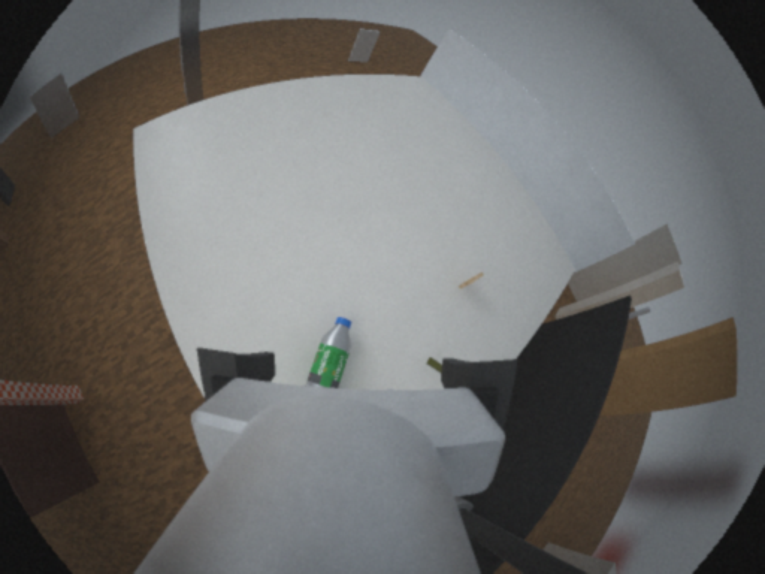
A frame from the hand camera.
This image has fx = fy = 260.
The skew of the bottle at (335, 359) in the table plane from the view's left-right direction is 73 degrees.
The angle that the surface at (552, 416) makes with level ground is 90 degrees.
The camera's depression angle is 62 degrees.
